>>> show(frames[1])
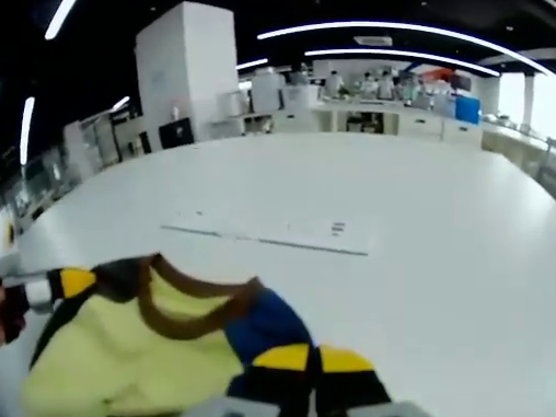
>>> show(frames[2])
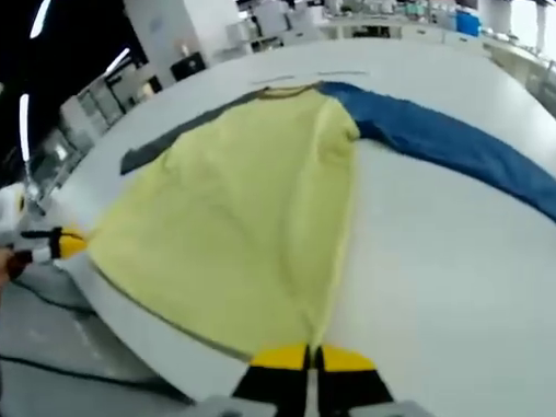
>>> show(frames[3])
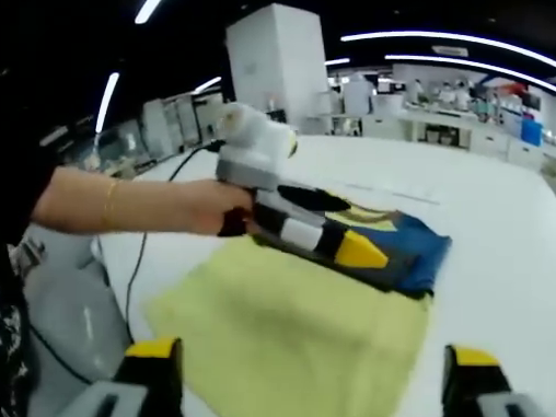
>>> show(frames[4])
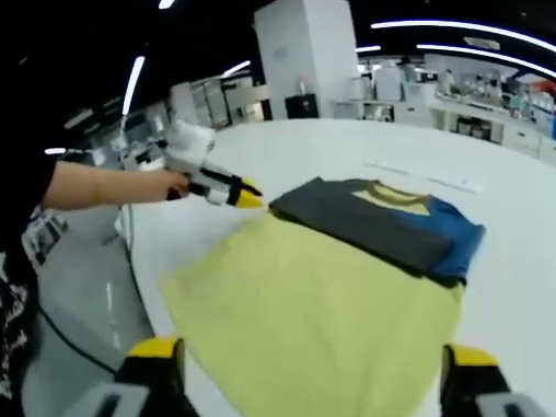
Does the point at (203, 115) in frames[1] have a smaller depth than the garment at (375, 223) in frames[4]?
Nope.
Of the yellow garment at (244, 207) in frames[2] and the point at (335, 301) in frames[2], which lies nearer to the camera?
The point at (335, 301) in frames[2].
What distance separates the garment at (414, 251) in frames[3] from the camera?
Approx. 299 millimeters.
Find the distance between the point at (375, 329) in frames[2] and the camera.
Approx. 118 millimeters.
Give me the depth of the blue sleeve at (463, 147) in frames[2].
Approx. 191 millimeters.
